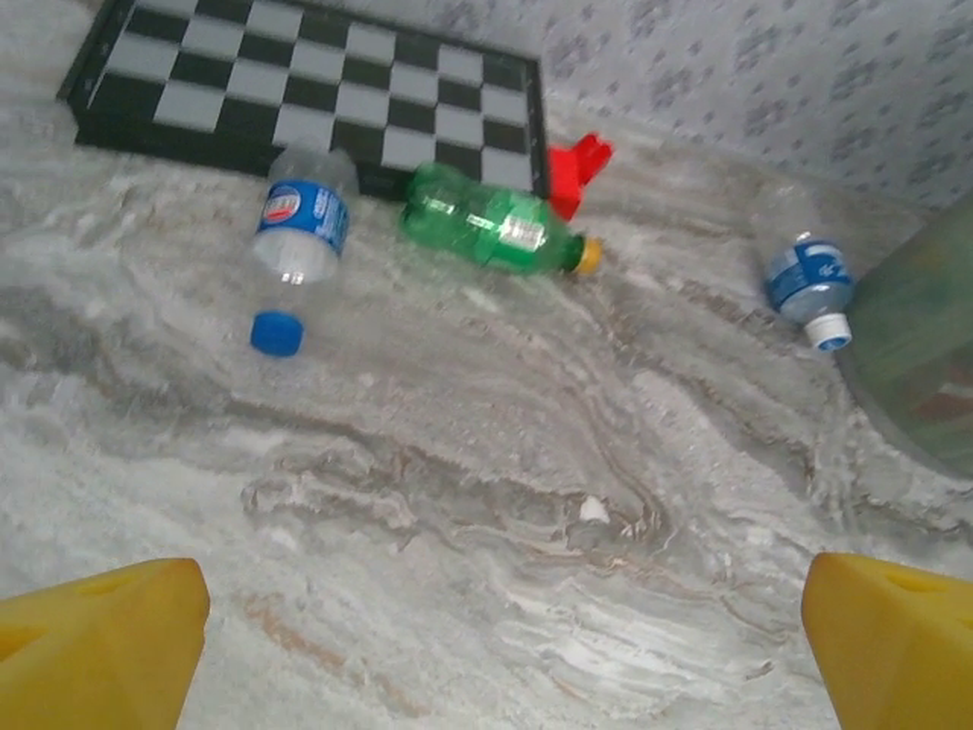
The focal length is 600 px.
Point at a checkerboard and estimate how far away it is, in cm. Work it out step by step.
Position in the image: (201, 82)
Opposite edges: (81, 53), (543, 134)
Apparent span = sqrt((543 - 81)^2 + (134 - 53)^2) = 469 px
Physical span ≈ 35.2 cm
Depth = focal length * physical span / apparent span = 600 * 35.2 / 469 = 45.0 cm
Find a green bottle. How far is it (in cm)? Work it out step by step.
Position in the image: (494, 227)
Opposite edges: (405, 195), (599, 260)
Apparent span = sqrt((599 - 405)^2 + (260 - 195)^2) = 205 px
Physical span ≈ 16.2 cm
Depth = focal length * physical span / apparent span = 600 * 16.2 / 205 = 47.4 cm
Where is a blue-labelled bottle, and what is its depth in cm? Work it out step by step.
Position in the image: (301, 228)
Opposite edges: (254, 240), (339, 261)
Apparent span = sqrt((339 - 254)^2 + (261 - 240)^2) = 88 px
Physical span ≈ 5.5 cm
Depth = focal length * physical span / apparent span = 600 * 5.5 / 88 = 37.5 cm
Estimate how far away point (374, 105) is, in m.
0.478
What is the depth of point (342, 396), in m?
0.399
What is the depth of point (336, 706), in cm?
31.5
